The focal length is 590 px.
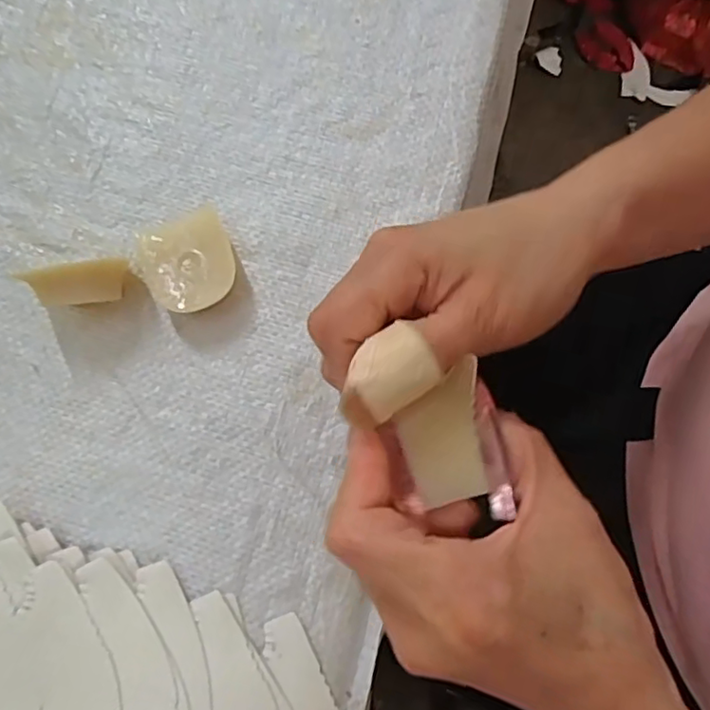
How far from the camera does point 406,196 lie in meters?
0.289

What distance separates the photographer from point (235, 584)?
0.250 m

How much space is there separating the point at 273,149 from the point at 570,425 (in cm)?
22.4

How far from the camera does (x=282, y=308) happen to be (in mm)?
277

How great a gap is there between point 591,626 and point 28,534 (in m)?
0.223

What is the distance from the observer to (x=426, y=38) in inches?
12.09

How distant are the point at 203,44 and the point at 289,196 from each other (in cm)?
9.7

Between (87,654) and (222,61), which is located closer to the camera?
(87,654)

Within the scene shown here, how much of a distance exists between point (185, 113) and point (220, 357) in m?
0.127

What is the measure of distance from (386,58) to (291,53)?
0.049 metres

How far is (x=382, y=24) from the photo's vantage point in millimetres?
308

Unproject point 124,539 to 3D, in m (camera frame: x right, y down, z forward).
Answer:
(-0.099, 0.080, 0.258)

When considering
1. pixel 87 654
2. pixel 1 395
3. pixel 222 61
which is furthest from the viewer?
pixel 222 61

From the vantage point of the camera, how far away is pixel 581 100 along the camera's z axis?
109.0 centimetres

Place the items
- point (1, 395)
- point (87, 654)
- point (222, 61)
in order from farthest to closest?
1. point (222, 61)
2. point (1, 395)
3. point (87, 654)

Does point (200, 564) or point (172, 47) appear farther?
point (172, 47)

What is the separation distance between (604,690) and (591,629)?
0.053 feet

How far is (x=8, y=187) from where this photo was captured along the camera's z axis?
296mm

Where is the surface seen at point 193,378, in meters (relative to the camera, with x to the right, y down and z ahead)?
(-0.074, 0.011, 0.273)

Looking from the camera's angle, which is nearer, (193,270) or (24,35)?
(193,270)

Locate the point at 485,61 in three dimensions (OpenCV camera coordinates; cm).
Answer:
(6.6, -14.9, 30.2)

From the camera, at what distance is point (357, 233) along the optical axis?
0.937ft

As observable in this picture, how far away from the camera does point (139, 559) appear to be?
0.254m
